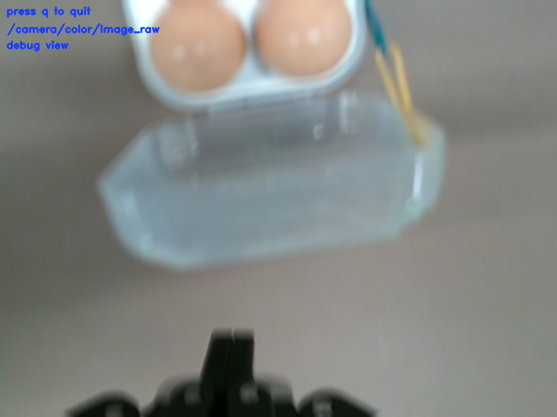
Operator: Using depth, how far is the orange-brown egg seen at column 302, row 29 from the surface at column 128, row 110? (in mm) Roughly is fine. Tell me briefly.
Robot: Around 114 mm.
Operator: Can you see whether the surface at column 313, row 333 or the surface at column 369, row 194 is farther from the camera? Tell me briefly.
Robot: The surface at column 313, row 333 is farther.
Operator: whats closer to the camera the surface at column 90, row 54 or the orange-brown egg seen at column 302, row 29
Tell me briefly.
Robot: The orange-brown egg seen at column 302, row 29 is the nearer one.
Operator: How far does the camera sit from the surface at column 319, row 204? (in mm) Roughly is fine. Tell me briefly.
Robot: Approximately 154 mm.
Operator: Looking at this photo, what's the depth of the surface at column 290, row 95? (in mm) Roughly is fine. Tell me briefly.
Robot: It's about 228 mm away.
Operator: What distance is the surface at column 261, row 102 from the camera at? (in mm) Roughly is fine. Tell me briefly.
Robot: Looks like 229 mm.
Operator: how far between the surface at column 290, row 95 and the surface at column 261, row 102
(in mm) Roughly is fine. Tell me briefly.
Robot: I get 15 mm.
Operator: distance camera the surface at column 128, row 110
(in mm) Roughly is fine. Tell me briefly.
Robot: Around 238 mm.
